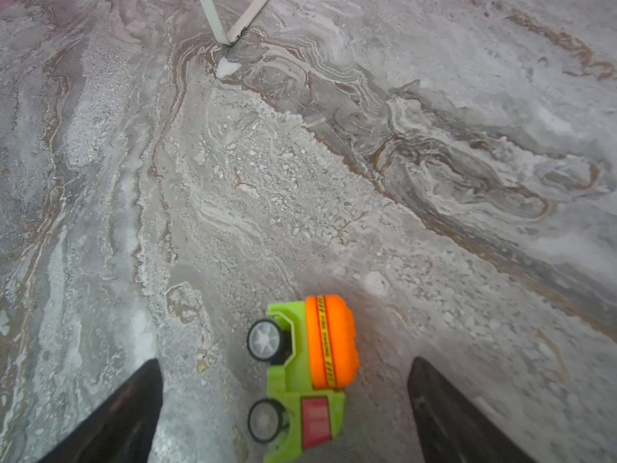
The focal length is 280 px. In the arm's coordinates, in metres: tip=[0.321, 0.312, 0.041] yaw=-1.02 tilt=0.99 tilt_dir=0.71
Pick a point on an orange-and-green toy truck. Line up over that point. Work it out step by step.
Orange-and-green toy truck: at (301, 339)
Where the gripper would land: (283, 376)
Offset right in the picture ≈ 0.007 m
Offset up in the picture ≈ 0.011 m
Picture right, in the arm's axes = (cos(yaw), sin(yaw)) = (cos(-1.02), sin(-1.02)) = (0.523, -0.852)
Picture up, in the arm's axes = (-sin(yaw), cos(yaw)) = (0.852, 0.523)
Move = offset right × picture right + offset up × picture up = 0.007 × (0.523, -0.852) + 0.011 × (0.852, 0.523) = (0.013, 0.000) m
New position = tip + move = (0.321, 0.312) + (0.013, 0.000) = (0.334, 0.312) m
Length of the move = √(0.013² + 0.000²) = 0.013 m
Lined up before the move (within 0.02 m)? 0.013 < 0.02, so yes
